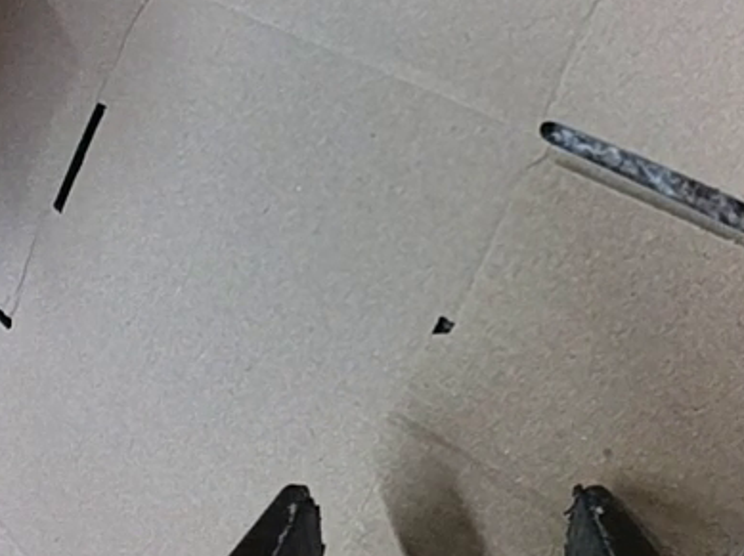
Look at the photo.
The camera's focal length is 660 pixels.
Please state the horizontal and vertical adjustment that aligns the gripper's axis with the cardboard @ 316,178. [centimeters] left 2.5cm, then up 3.4cm
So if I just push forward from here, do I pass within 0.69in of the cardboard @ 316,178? nope
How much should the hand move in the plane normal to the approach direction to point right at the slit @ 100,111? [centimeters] left 8.9cm, then up 3.9cm
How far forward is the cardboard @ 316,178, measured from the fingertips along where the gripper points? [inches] 2.0in
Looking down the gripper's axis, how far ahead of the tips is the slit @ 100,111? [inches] 3.2in
